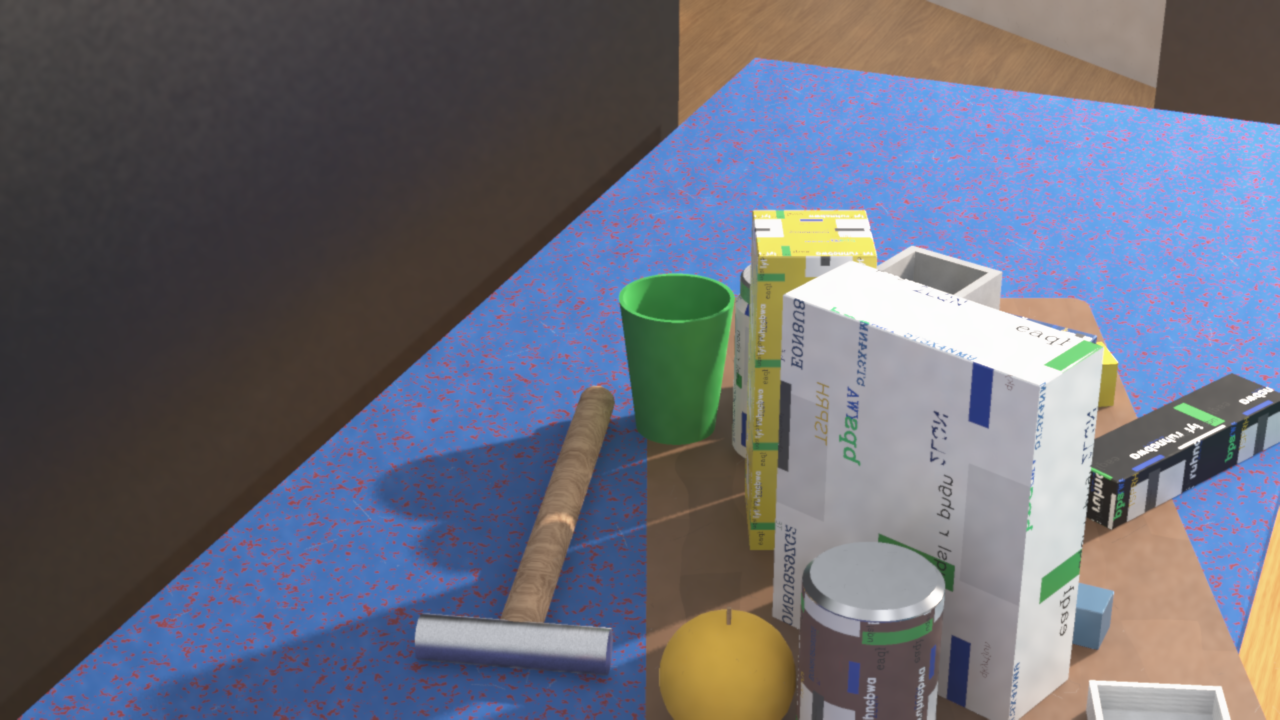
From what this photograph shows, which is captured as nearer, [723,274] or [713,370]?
[713,370]

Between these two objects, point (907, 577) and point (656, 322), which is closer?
point (907, 577)

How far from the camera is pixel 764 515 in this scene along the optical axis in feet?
4.360

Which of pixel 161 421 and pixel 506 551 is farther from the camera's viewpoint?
pixel 161 421

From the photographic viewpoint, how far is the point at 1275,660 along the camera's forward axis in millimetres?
2609

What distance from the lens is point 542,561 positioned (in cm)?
128.3

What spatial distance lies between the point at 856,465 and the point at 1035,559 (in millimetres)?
113

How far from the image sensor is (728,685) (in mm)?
1123

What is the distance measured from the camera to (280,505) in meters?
1.391

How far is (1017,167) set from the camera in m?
1.927

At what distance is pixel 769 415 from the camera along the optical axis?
1.297 metres

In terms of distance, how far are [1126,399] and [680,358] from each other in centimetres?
33.5

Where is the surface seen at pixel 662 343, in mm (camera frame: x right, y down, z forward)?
(15, -11, 1420)

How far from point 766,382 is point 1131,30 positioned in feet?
11.228

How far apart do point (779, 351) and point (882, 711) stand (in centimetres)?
25.8

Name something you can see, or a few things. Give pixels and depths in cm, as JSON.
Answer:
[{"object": "cup", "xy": [676, 353], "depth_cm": 142.2}, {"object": "hammer", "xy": [537, 575], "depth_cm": 126.8}]

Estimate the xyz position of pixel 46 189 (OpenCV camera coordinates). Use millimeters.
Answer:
(-352, -101, 1272)

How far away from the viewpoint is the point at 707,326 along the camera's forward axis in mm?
1417
